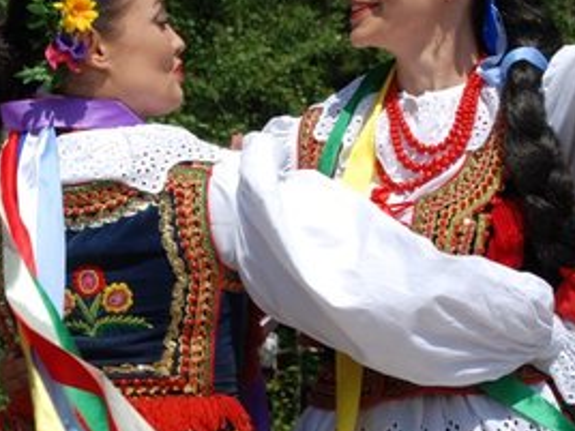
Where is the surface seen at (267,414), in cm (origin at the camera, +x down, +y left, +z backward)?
(34, 4, -365)

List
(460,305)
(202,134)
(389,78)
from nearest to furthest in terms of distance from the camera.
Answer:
(460,305) → (389,78) → (202,134)

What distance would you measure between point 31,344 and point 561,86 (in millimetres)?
911

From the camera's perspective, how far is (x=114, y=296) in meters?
3.32

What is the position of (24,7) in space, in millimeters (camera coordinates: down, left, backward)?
(-355, 448, -3598)

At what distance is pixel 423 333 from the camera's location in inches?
121

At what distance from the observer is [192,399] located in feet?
10.8

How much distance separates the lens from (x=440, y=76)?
3.54 metres

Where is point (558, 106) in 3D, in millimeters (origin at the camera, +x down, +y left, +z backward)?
(-170, -420, -3305)

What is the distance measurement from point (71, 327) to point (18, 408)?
0.19 metres

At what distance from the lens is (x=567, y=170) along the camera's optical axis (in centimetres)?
329

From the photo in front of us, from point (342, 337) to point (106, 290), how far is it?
43cm

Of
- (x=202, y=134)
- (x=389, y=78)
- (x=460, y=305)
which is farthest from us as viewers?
(x=202, y=134)

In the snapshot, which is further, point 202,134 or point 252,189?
point 202,134

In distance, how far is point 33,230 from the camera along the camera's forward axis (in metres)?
3.32

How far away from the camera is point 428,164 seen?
343cm

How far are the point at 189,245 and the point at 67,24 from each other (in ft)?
1.51

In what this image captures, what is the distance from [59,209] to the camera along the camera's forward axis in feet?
10.9

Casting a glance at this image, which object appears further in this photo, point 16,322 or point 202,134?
point 202,134

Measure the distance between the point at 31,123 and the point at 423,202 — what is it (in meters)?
0.67

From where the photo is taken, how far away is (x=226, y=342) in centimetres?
338

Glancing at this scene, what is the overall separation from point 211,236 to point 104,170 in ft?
0.69

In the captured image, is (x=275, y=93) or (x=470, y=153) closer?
(x=470, y=153)
